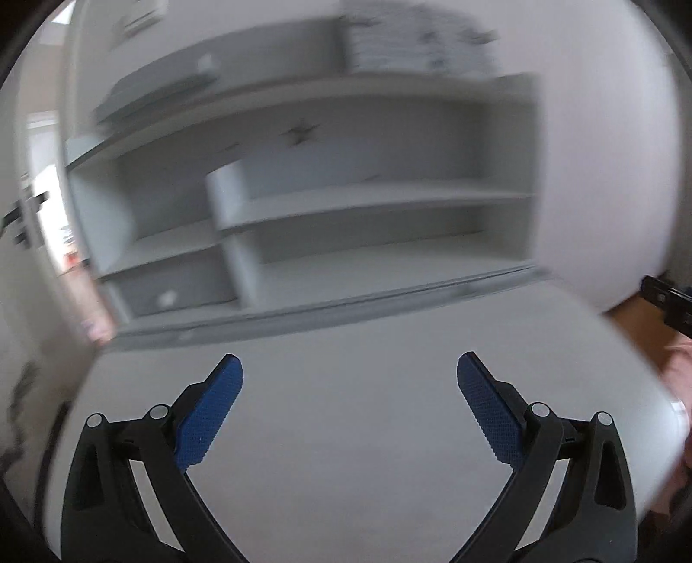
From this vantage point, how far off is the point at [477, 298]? 14 inches
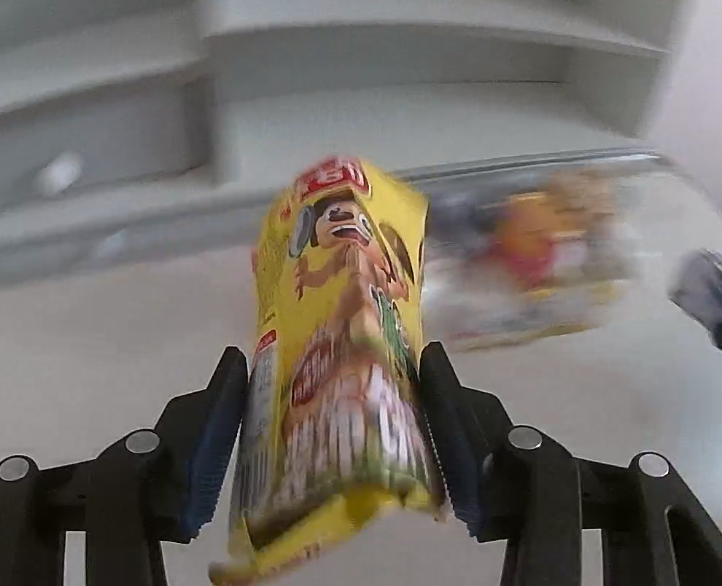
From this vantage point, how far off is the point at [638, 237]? 13 inches
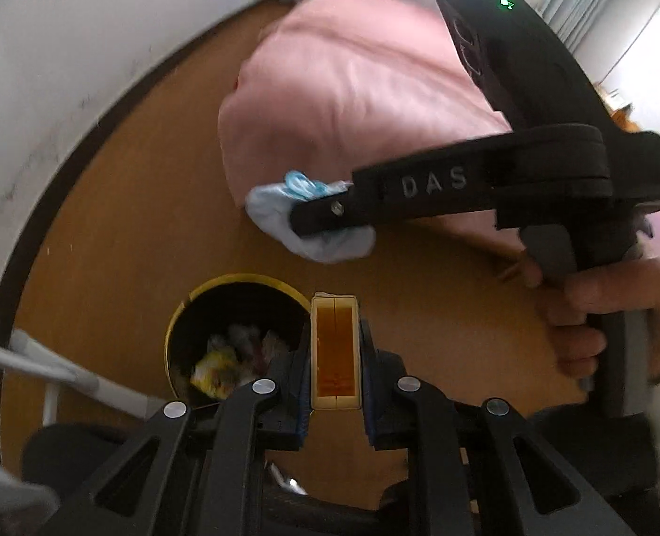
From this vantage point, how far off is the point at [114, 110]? 27 inches
